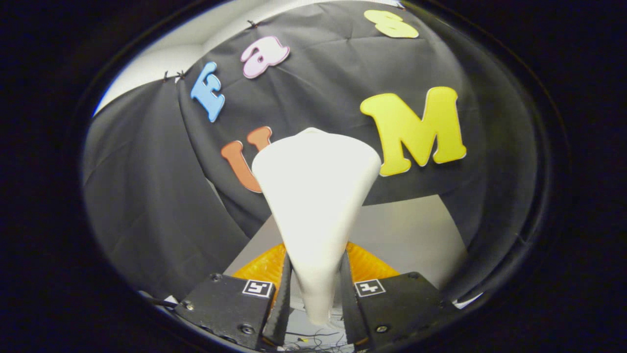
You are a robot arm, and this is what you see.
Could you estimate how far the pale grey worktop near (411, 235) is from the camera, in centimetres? 25.4 cm from the camera.
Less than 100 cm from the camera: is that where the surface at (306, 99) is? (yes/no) yes
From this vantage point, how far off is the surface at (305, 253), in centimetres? Maybe 9.9 cm.
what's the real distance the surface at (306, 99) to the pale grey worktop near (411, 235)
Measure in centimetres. Roughly 53.6 cm.
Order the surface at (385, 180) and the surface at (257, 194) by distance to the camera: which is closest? Should be the surface at (385, 180).
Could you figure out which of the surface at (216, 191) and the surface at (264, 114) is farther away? Looks like the surface at (216, 191).
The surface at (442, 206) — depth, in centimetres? Roughly 28.4 cm from the viewpoint.
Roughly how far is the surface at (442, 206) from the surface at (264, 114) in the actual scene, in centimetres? Looks like 65.0 cm.
